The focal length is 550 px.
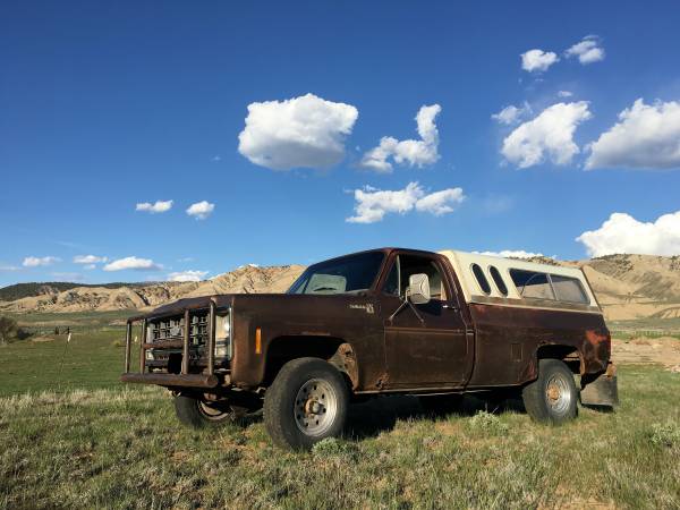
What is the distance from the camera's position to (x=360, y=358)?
5.68m

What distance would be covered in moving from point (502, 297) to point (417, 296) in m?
2.00

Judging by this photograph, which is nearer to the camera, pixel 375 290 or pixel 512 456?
pixel 512 456

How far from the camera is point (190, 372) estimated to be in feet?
18.4

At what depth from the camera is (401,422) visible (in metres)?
7.00

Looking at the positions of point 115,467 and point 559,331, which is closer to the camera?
point 115,467

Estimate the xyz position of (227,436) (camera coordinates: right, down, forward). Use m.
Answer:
(-1.26, 2.03, 6.11)

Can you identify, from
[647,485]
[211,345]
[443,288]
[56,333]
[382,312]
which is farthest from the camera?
[56,333]

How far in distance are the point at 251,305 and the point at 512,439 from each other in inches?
130

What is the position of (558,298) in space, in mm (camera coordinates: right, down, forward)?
(3327, 665, 8336)

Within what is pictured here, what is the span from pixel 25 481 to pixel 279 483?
2.01 meters

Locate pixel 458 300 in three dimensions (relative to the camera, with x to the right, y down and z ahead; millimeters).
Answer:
(1501, 582, 6926)

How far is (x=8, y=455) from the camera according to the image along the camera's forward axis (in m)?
5.01

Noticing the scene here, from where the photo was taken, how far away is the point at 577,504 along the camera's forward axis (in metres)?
3.85

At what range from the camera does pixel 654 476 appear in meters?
4.29

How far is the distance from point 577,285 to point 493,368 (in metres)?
2.80

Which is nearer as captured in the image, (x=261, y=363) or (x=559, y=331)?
(x=261, y=363)

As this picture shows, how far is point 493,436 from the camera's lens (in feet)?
20.6

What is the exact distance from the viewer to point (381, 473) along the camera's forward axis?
14.7 ft

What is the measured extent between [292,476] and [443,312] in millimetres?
3014

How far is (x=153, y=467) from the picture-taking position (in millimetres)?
4586

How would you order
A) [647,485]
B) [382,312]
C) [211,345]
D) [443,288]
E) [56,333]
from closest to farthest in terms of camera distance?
1. [647,485]
2. [211,345]
3. [382,312]
4. [443,288]
5. [56,333]

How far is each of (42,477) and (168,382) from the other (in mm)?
1279
